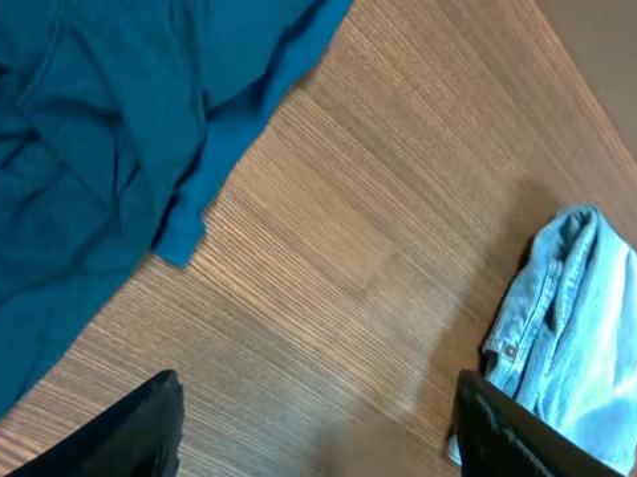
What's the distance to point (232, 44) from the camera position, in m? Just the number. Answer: 0.22
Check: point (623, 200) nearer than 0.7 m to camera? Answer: Yep.
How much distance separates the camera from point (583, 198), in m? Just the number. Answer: 0.43
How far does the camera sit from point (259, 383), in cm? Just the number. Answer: 28
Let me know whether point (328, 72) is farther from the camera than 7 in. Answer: Yep.
